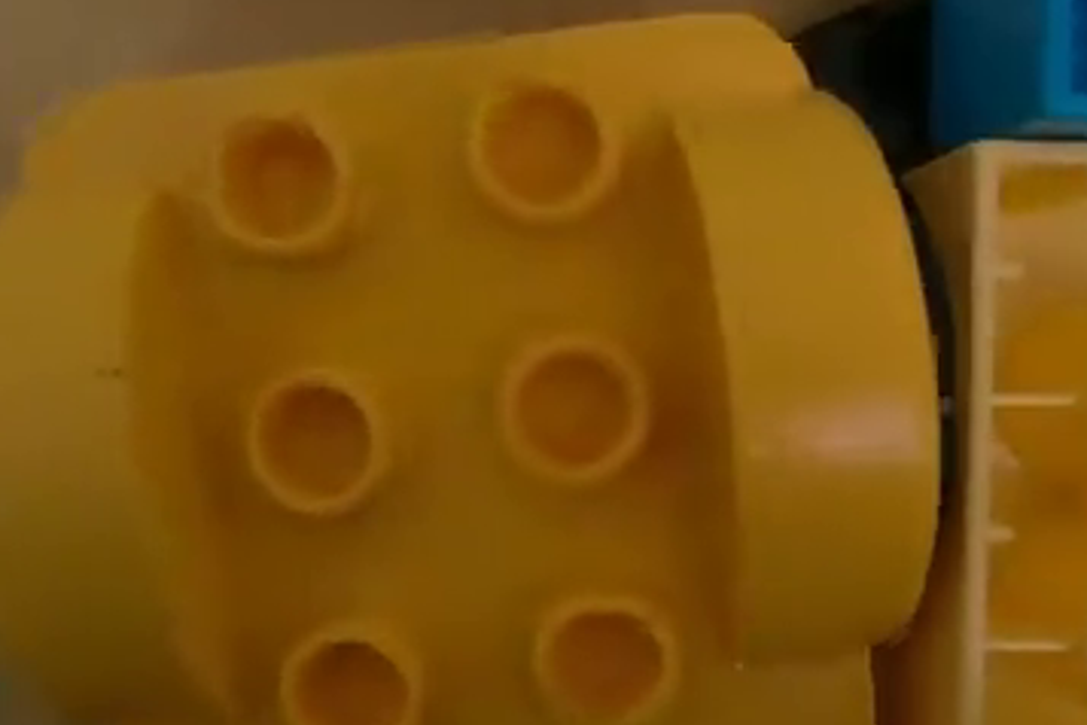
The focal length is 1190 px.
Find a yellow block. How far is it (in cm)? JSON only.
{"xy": [443, 418], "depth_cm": 6.8}
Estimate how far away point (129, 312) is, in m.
0.061
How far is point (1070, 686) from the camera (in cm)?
7.4
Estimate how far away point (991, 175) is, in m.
0.073
